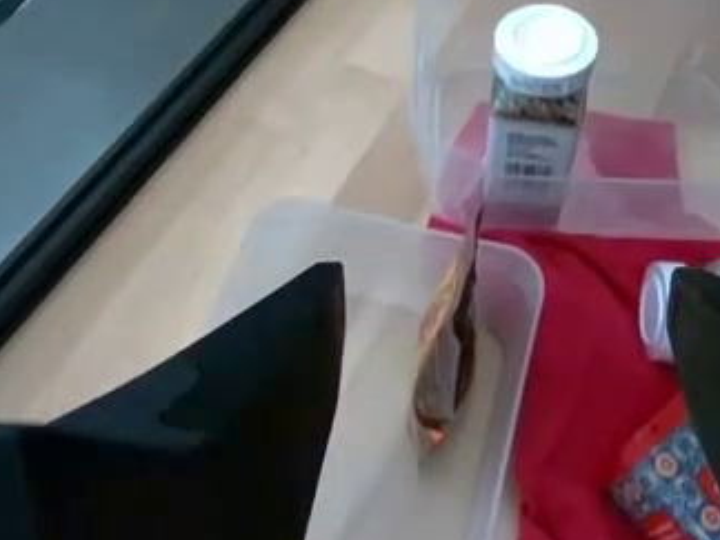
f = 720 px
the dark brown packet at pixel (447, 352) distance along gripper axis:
13.5 centimeters.
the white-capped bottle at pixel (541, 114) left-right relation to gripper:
Right.
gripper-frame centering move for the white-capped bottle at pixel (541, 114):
Right by 4.0 centimeters, down by 2.7 centimeters.
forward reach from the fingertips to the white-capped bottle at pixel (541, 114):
21.0 centimeters.
